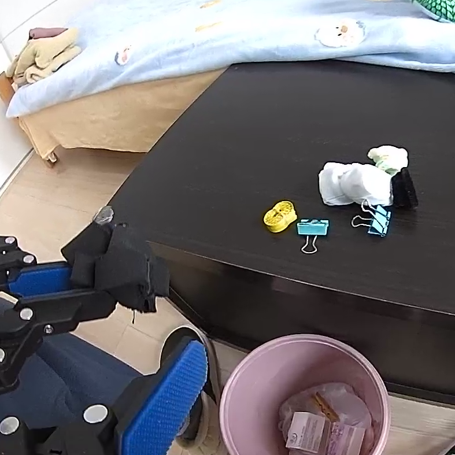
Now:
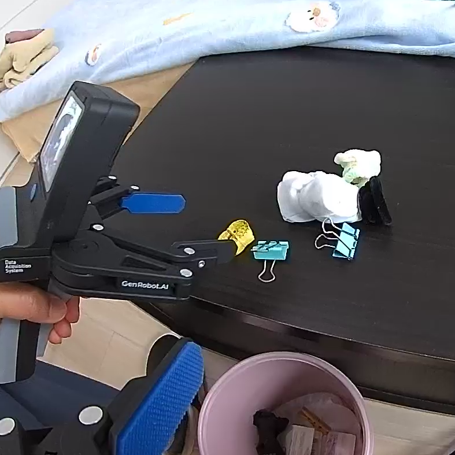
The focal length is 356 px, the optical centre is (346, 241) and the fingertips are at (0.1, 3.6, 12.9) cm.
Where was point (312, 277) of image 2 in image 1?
[350, 249]
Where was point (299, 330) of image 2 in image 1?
[341, 293]
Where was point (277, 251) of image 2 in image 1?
[318, 227]
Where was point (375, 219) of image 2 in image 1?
[405, 202]
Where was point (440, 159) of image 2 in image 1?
out of view
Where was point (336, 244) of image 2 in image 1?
[371, 223]
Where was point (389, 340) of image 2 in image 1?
[419, 302]
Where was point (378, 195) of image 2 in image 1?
[409, 181]
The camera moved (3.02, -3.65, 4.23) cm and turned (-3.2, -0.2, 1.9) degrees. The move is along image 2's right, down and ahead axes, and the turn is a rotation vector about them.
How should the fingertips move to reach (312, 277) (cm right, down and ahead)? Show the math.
Match in image 1: (350, 249)
Lens distortion: small
Without the rotation = (350, 249) rotated by (3.2, 0.2, -1.9) degrees = (351, 229)
Disparity in y = 229 − 277 = -48 px
Pixels from centre = 229 − 241 = -12 px
Depth = (focal length × move down − pixels from centre × move ahead) / disparity = (356 × (-3.65) − (-12) × 4.23) / (-48) = (-1299.4 − (-50.76)) / (-48) = -1248.64 / (-48) = 26.0 cm
Right of the camera = (x − centre x) × depth / focal length = (312 − 346) × 26.0 / 356 = -2.5 cm
Down from the camera = (y − centre y) × depth / focal length = (277 − 241) × 26.0 / 356 = 2.6 cm
Offset = (right, down, depth) − fingertips = (-2.5, 2.6, 26.0) − (0.1, 3.6, 12.9) = (-2.6, -1.0, 13.1) cm
Between the fingers? no
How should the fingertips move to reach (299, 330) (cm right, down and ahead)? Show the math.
Match in image 1: (341, 293)
Lens distortion: small
Without the rotation = (341, 293) rotated by (3.2, 0.2, -1.9) degrees = (344, 273)
Disparity in y = 273 − 330 = -57 px
Pixels from centre = 273 − 241 = 32 px
Depth = (focal length × move down − pixels from centre × move ahead) / disparity = (356 × (-3.65) − 32 × 4.23) / (-57) = (-1299.4 − 135.36) / (-57) = -1434.76 / (-57) = 25.2 cm
Right of the camera ≈ -3.4 cm
Down from the camera ≈ 6.5 cm
Offset = (right, down, depth) − fingertips = (-3.4, 6.5, 25.2) − (0.1, 3.6, 12.9) = (-3.5, 2.9, 12.3) cm
Between the fingers? no
